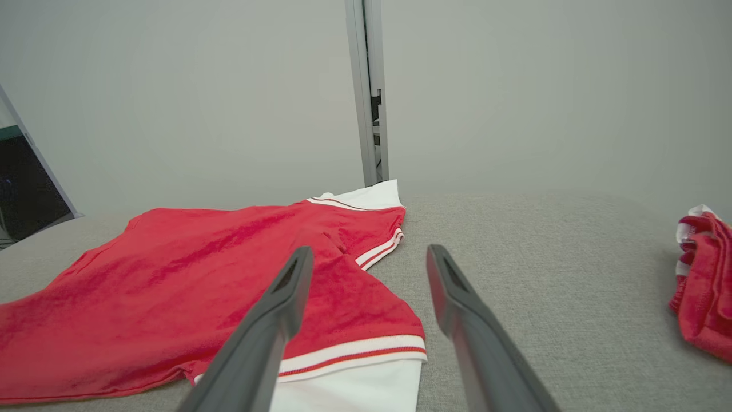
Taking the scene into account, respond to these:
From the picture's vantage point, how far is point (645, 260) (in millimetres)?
271

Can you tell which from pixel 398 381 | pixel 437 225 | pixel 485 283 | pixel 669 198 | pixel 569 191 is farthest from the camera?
pixel 669 198

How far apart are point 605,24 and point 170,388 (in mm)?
862

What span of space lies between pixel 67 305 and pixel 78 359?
0.081 metres

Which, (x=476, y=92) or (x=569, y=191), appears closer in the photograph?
(x=569, y=191)

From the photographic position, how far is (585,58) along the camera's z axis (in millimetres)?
563

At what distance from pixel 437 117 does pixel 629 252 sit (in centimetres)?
48.4

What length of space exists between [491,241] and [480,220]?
51 mm

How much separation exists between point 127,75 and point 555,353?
3.201 feet

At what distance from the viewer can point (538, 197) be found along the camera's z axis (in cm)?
42.1

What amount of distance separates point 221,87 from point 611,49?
33.47 inches

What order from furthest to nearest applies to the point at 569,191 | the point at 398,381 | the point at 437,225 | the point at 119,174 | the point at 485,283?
the point at 119,174 → the point at 569,191 → the point at 437,225 → the point at 485,283 → the point at 398,381

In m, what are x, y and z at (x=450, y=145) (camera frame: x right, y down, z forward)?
(0.206, -0.201, 0.689)

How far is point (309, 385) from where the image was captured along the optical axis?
0.183 metres

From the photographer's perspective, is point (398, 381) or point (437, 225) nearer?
point (398, 381)

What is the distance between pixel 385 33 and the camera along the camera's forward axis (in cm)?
59.0

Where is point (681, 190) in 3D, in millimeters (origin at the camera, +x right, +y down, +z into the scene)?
(780, -90, 662)

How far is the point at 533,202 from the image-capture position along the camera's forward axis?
1.328 ft

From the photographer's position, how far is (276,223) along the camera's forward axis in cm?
37.8

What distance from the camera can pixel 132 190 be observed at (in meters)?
0.838

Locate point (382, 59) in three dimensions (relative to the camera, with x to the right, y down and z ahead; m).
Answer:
(0.036, -0.368, 0.617)

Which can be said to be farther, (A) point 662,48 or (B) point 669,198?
(B) point 669,198

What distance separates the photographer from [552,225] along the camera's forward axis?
0.340m
